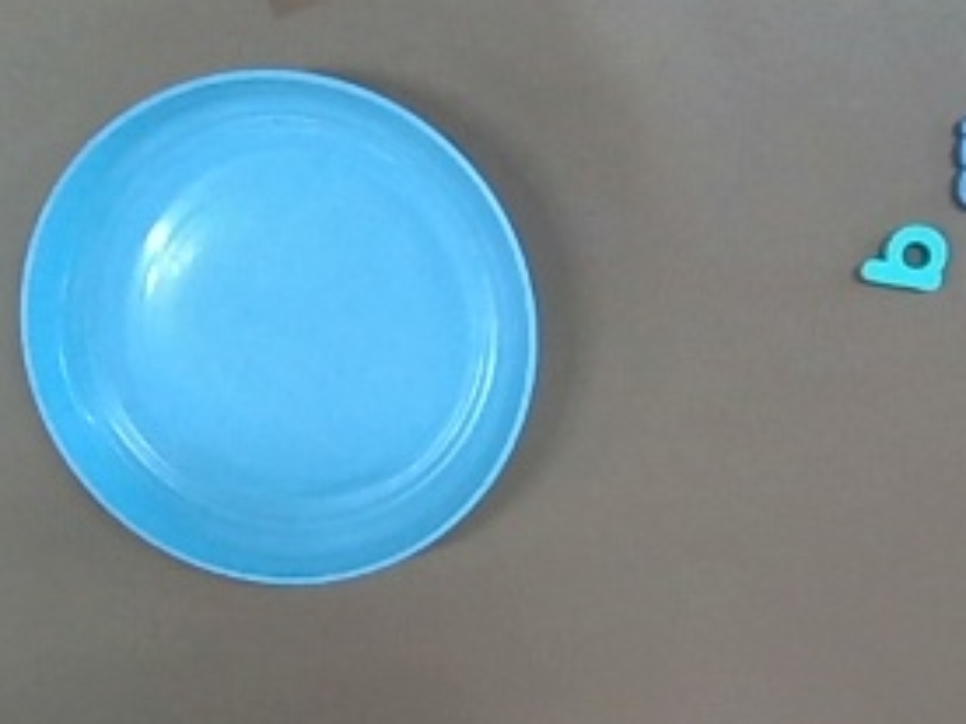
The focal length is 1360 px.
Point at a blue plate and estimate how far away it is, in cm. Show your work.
Position in the image: (278, 323)
Opposite edges: (22, 328), (537, 328)
Apparent span = 537 - 22 = 515 px
True span ≈ 19.7 cm
Distance from the camera = focal length × true span / apparent span = 1360 × 19.7 / 515 = 52.0 cm
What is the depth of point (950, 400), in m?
0.55
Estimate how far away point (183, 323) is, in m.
0.54
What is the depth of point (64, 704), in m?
0.58
